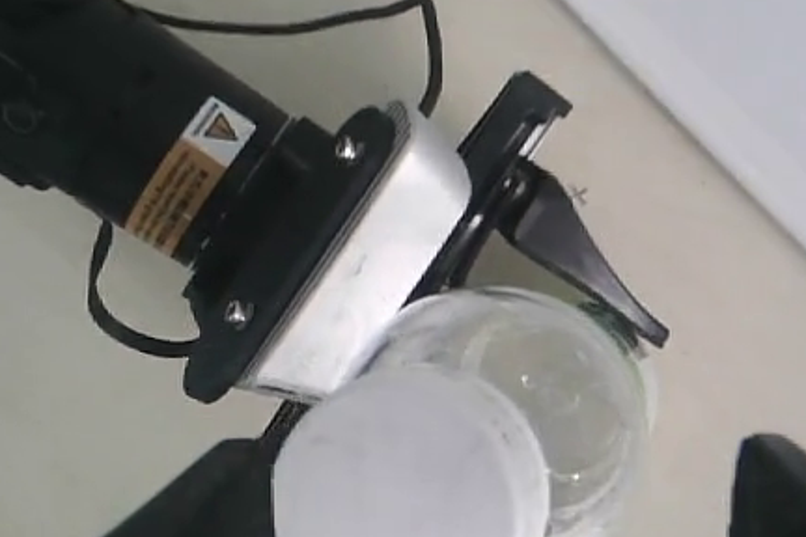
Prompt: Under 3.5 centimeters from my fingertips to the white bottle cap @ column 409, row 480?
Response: Yep

